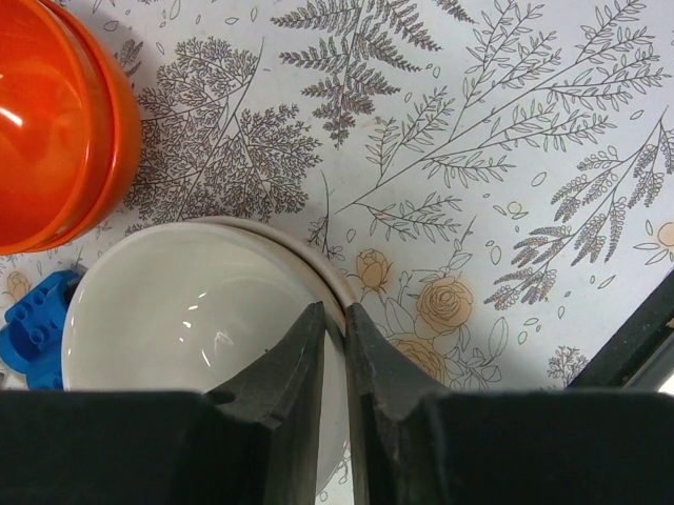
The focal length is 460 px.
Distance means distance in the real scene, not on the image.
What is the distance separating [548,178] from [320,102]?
4.46 inches

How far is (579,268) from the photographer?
0.210 meters

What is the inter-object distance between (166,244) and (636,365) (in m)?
0.223

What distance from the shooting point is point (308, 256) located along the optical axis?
0.554 ft

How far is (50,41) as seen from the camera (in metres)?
0.193

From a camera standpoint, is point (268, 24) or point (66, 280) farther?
point (66, 280)

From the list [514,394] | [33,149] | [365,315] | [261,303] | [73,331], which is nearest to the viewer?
[514,394]

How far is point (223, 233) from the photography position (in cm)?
15.9

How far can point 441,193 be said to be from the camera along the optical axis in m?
0.218

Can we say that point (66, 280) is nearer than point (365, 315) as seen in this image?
No

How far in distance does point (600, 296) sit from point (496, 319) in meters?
0.048

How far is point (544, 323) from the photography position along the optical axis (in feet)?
0.709

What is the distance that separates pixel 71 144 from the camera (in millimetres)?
214

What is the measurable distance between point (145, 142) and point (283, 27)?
9.6cm

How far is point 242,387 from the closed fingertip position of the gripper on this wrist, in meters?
0.071

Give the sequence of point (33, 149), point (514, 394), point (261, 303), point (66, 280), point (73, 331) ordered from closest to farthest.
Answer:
point (514, 394)
point (73, 331)
point (261, 303)
point (33, 149)
point (66, 280)

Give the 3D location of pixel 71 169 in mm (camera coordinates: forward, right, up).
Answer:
(214, -126, 39)

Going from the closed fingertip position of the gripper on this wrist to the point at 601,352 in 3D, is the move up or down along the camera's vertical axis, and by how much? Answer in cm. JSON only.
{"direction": "down", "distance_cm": 2.8}

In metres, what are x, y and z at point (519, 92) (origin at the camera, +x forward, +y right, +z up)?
(0.206, 0.083, 0.073)

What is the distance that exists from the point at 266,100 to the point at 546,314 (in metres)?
0.172

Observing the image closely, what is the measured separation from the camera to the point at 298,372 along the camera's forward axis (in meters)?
0.089

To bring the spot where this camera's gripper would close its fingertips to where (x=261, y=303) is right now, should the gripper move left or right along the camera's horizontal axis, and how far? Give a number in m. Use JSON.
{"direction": "left", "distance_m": 0.031}

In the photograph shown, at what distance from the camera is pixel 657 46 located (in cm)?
19.2

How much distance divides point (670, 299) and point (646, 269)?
2.0 centimetres

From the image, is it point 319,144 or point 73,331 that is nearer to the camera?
point 73,331

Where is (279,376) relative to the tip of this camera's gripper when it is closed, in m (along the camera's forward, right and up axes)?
(-0.063, -0.010, -0.003)

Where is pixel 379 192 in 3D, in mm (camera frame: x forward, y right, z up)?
(225, 21, 30)
